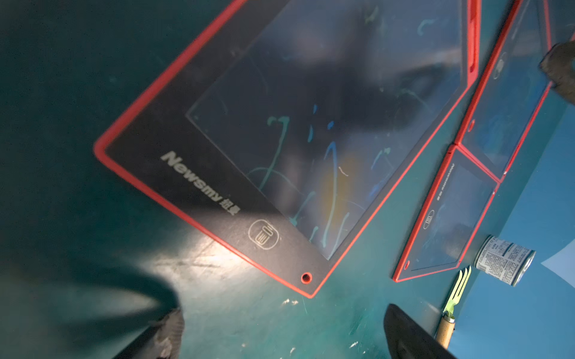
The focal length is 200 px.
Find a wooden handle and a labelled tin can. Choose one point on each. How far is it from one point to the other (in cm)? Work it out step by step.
Wooden handle: pixel (446, 324), depth ~ 39.7 cm
Labelled tin can: pixel (504, 259), depth ~ 36.6 cm
Gap in the image plane ~ 15.4 cm
Depth gap = 39.7 - 36.6 = 3.1 cm
Total distance = sqrt(gap in the image plane**2 + depth gap**2) = sqrt(15.4**2 + 3.1**2) = 15.7 cm
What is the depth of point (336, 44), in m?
0.10
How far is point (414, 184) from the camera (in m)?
0.18
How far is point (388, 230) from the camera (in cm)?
18.1
